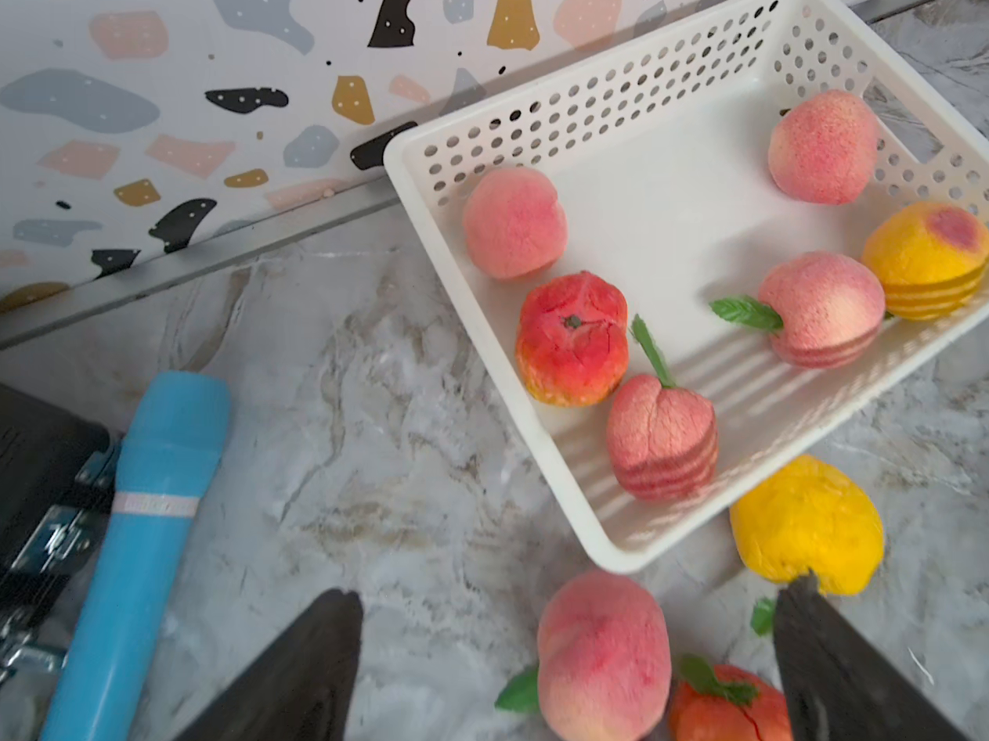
### If the speckled pink peach at x=824, y=140 were moved to the other side of the blue cylinder at x=177, y=437, which way would it travel in the picture, right or left?
[A] left [B] right
A

### Which side of the image, left or right, is nearer to the white basket at x=647, y=127?
[A] left [B] right
B

### What sign is the white basket at x=647, y=127's horizontal offset from centre if rightward counts as positive, negative or positive?
[A] positive [B] negative
A

### To push the speckled pink peach at x=824, y=140 toward the blue cylinder at x=177, y=437, should I put my hand on the right or left side of the speckled pink peach at x=824, y=140, as seen from the camera?
[A] right [B] left
A

